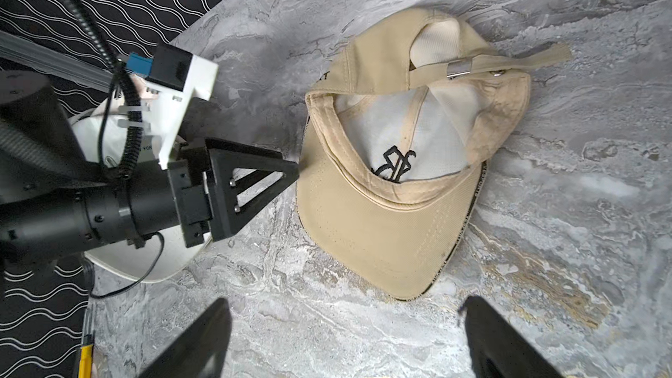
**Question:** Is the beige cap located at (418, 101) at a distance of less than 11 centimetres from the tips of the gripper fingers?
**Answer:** no

